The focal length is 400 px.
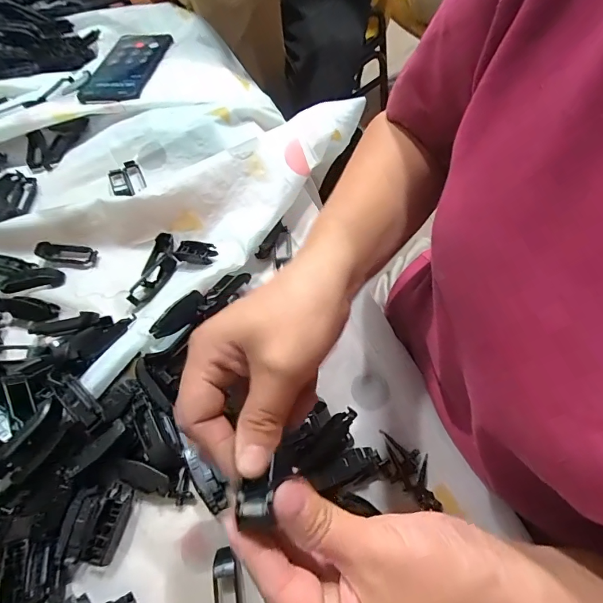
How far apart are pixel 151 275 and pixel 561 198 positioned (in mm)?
332

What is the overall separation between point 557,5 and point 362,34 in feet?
2.81

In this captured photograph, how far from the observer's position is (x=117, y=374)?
325 mm

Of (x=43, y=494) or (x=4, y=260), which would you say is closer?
(x=43, y=494)

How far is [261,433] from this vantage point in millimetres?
186

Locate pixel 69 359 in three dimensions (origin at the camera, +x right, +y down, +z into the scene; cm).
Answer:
(-18.1, 4.5, 32.4)

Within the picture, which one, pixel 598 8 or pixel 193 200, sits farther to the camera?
pixel 193 200

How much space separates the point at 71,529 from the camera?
11.28 inches

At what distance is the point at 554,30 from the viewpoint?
160mm

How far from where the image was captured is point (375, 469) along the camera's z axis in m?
0.30

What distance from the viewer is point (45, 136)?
46.9cm

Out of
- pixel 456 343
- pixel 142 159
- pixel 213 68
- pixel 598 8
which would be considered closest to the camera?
pixel 598 8

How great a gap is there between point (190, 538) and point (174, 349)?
136mm

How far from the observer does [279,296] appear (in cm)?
20.4

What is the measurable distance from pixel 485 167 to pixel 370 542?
18.0cm

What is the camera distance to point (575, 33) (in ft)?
0.50

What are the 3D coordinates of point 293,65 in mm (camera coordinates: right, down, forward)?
(-14, -451, 764)

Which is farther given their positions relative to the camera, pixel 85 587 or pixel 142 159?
pixel 142 159

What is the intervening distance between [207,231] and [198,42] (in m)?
0.31

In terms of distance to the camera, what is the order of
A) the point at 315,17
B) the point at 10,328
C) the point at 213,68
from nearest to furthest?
the point at 10,328, the point at 213,68, the point at 315,17

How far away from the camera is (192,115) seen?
46.4cm

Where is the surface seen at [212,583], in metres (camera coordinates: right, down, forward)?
(-0.060, 0.189, 0.278)

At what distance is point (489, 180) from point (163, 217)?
305 mm
